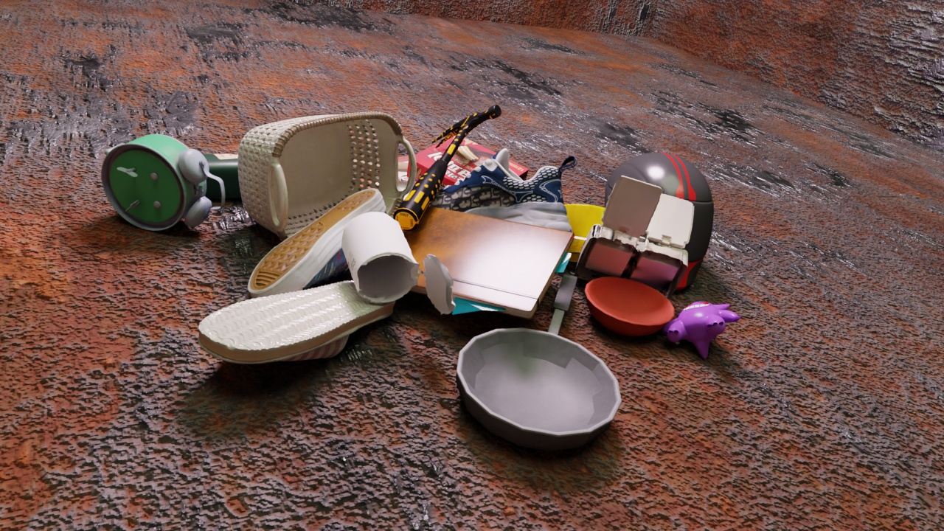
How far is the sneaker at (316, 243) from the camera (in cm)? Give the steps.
Opposite edges: (251, 295), (385, 204)
Physical size across the view ≈ 21.1 cm
Size in the image = √((385 − 251)² + (295 − 204)²) = 162 px
Focal length ≈ 680 px
Depth = focal length × physical size ÷ size in the image = 680 × 21.1 ÷ 162 = 88.6 cm
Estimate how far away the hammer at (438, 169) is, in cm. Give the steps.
Opposite edges: (496, 104), (401, 228)
Physical size across the view ≈ 23.4 cm
Size in the image = √((496 − 401)² + (228 − 104)²) = 156 px
Depth = focal length × physical size ÷ size in the image = 680 × 23.4 ÷ 156 = 102.0 cm
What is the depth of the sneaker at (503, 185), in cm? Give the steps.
Opposite edges: (432, 203), (568, 218)
Physical size across the view ≈ 20.2 cm
Size in the image = √((568 − 432)² + (218 − 203)²) = 137 px
Depth = focal length × physical size ÷ size in the image = 680 × 20.2 ÷ 137 = 100.3 cm
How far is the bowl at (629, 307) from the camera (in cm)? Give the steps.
Opposite edges: (584, 289), (674, 316)
Physical size across the view ≈ 12.8 cm
Size in the image = √((674 − 584)² + (316 − 289)²) = 94 px
Depth = focal length × physical size ÷ size in the image = 680 × 12.8 ÷ 94 = 92.6 cm
